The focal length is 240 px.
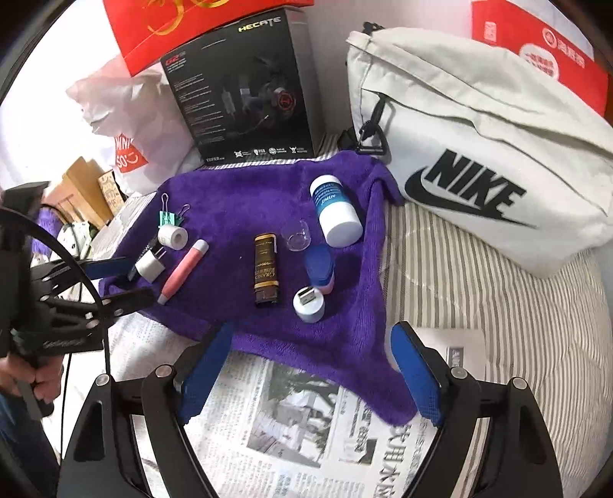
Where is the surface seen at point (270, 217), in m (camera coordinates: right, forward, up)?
(-0.048, 0.268, 0.051)

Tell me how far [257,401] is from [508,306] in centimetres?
24.0

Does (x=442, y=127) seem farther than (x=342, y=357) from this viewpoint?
Yes

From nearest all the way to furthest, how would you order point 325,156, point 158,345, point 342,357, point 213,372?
point 213,372 → point 342,357 → point 158,345 → point 325,156

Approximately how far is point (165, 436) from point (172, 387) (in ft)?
0.073

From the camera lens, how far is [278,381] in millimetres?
169

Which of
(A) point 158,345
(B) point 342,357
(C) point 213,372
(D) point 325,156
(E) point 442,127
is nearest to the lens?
(C) point 213,372

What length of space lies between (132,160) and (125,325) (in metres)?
0.271

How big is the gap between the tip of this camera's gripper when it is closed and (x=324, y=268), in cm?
5.7

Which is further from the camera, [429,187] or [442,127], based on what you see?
[429,187]

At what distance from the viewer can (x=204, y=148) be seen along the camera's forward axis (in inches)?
13.74

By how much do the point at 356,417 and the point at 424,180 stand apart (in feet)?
0.707

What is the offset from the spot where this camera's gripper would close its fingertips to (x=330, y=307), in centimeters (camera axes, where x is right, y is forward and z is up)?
(1.5, 6.5, -0.2)

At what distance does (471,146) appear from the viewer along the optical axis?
0.147 meters

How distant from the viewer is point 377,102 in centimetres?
18.3

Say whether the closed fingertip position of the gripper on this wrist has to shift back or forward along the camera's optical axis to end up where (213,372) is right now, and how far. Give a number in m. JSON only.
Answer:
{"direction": "back", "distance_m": 0.047}

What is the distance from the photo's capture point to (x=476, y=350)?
14.2cm

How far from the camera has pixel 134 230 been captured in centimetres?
27.3

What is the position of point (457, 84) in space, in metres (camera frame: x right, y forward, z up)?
(0.136, 0.141, 0.164)

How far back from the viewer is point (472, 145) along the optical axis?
14.6cm

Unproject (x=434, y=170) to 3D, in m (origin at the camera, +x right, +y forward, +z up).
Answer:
(0.113, 0.184, 0.083)

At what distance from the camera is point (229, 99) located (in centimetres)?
26.6

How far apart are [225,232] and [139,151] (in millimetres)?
229

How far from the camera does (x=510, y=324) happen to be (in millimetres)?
154

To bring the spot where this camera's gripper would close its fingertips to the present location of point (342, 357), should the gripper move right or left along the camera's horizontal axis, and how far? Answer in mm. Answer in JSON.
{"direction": "right", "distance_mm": 18}

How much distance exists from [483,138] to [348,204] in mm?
143

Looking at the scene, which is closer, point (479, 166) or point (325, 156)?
point (479, 166)
